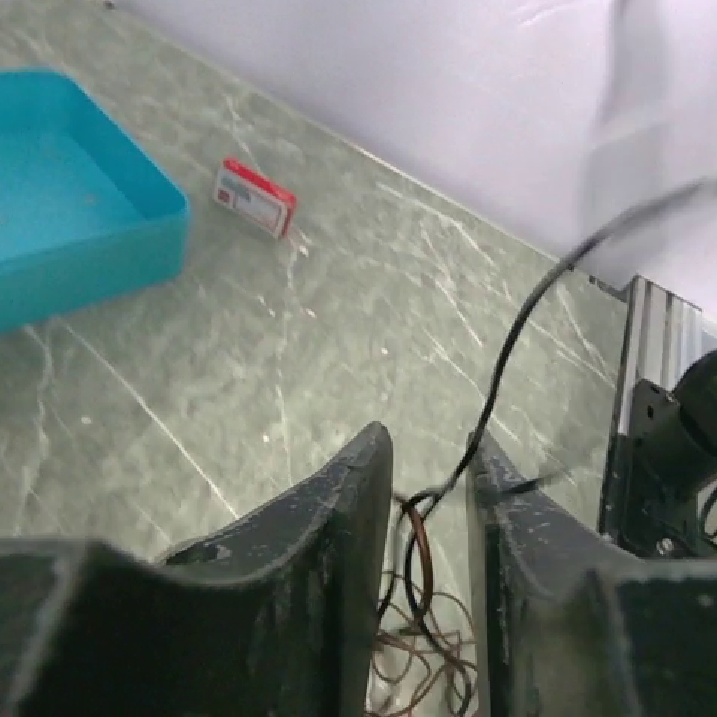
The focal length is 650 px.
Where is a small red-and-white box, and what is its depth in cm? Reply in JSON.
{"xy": [251, 194], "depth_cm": 54.6}
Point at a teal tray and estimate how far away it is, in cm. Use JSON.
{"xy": [0, 202], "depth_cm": 46.3}
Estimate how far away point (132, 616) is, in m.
0.04
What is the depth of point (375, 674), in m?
0.37
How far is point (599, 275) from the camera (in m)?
0.79
